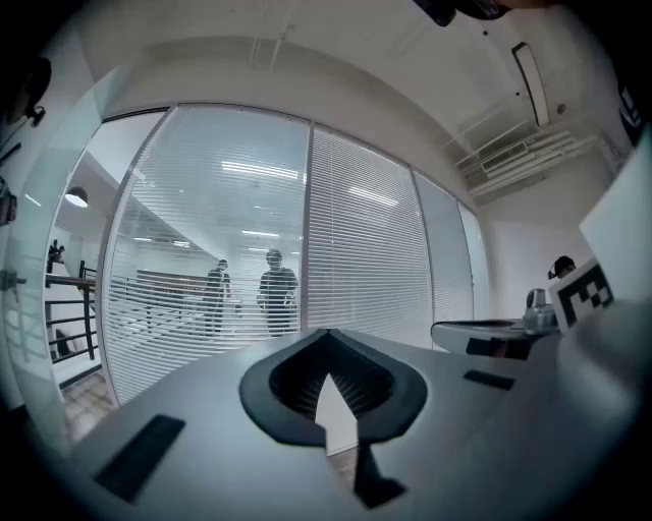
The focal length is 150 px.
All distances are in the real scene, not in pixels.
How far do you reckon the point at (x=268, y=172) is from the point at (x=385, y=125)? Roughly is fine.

about 1.29 meters

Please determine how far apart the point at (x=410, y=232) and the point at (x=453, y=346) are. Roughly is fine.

about 1.06 meters

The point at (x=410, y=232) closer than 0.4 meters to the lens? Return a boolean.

false

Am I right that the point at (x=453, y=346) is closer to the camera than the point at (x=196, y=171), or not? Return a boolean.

true

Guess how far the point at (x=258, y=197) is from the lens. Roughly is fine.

about 0.67 meters

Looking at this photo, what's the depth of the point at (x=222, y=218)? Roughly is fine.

about 0.60 meters

